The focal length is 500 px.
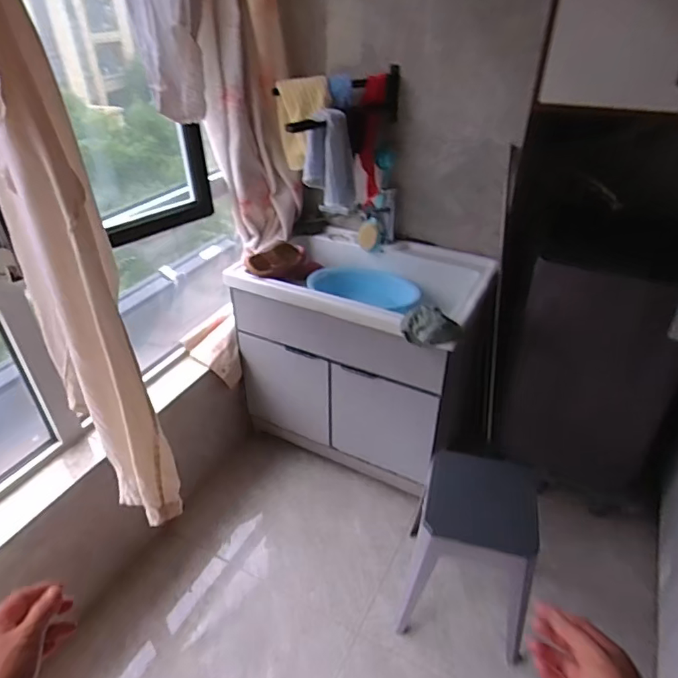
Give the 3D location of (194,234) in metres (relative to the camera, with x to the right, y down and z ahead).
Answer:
(-0.589, -0.424, 2.021)

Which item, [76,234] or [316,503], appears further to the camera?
[316,503]

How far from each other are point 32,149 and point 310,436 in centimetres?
148.5

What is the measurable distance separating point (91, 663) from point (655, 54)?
2264mm

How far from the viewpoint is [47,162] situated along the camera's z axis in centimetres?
49.7

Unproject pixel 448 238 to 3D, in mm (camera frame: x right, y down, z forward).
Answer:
(370, -341, 1689)

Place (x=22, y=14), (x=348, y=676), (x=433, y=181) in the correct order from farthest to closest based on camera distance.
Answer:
(x=433, y=181)
(x=348, y=676)
(x=22, y=14)

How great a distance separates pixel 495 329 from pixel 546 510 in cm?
75.0

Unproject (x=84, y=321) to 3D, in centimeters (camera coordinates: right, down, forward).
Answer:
(-30.6, -2.1, 59.3)

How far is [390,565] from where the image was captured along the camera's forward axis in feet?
5.322

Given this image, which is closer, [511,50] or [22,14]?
[22,14]

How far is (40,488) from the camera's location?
4.543 feet

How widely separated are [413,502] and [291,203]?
1.164 meters

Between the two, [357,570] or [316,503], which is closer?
[357,570]

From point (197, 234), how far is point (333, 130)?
819 mm

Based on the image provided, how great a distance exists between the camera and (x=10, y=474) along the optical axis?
1366mm

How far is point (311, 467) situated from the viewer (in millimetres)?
1910

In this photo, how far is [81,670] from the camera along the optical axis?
137.1 cm

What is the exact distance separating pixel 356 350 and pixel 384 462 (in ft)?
1.446

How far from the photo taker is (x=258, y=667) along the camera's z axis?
1388 millimetres

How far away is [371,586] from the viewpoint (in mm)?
1586

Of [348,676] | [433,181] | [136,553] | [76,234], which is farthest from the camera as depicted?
[433,181]

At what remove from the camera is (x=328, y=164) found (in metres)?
1.523
